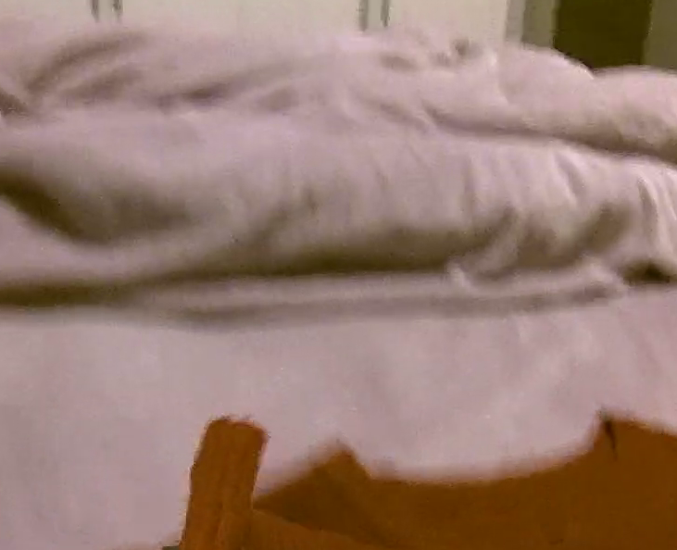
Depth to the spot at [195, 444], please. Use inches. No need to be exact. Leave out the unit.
14
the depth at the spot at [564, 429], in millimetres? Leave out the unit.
413
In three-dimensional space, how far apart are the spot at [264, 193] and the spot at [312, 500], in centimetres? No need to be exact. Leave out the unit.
26
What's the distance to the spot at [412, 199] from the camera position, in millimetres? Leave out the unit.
541
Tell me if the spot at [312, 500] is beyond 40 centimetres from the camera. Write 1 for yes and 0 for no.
0
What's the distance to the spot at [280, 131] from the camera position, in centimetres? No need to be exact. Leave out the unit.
57
